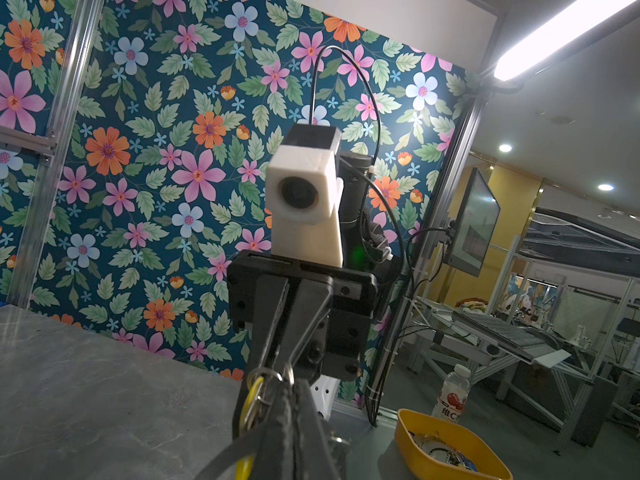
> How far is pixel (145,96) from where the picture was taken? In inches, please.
Depth: 26 inches.
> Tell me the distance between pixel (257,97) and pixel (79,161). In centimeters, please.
50 centimeters or so.
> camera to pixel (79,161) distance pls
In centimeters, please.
I'd say 66 centimeters.
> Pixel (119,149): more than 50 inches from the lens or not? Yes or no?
no
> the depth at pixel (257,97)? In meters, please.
0.69 meters from the camera.
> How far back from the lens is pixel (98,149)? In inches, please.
Looks like 26 inches.
